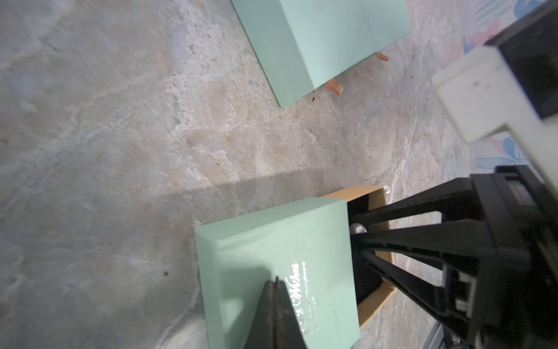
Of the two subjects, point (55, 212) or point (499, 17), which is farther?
point (499, 17)

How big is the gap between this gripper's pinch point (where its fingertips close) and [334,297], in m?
0.041

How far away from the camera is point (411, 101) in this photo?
0.285m

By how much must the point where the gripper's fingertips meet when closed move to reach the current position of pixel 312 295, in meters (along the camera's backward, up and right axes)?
(-0.008, -0.008, 0.020)

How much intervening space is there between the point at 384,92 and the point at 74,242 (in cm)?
29.4

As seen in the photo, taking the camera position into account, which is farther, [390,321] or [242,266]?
[390,321]

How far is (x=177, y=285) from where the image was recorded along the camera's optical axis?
101mm

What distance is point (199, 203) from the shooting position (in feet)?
0.354

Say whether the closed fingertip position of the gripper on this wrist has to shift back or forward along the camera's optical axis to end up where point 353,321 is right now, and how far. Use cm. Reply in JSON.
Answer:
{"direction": "forward", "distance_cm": 2.5}

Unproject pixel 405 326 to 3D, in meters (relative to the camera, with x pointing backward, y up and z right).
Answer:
(-0.242, -0.174, 0.163)

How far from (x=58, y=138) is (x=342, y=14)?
17.0cm

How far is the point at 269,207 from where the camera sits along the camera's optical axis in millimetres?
131

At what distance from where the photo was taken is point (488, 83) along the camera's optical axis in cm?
7.3

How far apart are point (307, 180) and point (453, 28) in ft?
1.806

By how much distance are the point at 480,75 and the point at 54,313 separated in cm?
18.6

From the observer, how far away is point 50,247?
3.03 inches

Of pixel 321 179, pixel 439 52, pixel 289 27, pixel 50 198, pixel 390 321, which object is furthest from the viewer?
pixel 439 52

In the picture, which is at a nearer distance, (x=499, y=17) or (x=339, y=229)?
(x=339, y=229)

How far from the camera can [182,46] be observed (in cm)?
10.7

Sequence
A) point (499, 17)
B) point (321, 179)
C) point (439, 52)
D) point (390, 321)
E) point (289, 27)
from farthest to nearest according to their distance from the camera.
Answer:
point (499, 17) > point (439, 52) > point (390, 321) > point (321, 179) > point (289, 27)

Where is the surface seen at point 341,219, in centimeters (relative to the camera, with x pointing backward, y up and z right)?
(-12.1, -2.5, 4.1)

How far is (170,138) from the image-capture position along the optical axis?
0.334ft

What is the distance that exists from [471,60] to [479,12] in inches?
26.75

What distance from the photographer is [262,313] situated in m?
0.071

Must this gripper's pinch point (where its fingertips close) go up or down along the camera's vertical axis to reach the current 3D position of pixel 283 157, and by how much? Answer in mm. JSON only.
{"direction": "up", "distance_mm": 63}

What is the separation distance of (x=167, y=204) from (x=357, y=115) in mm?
187

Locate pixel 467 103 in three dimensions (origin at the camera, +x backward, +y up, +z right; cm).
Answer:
(-7.8, 2.7, 7.7)
